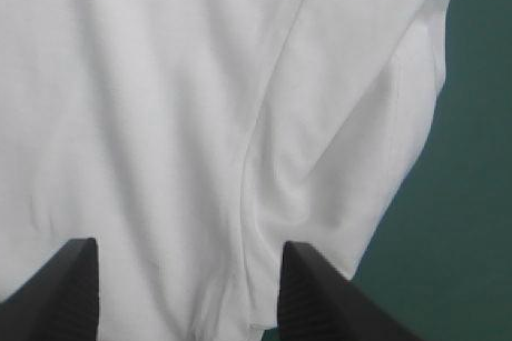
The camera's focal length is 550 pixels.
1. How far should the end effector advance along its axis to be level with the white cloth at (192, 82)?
15.0 centimeters.
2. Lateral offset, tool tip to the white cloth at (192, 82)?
Right 0.3 centimeters.
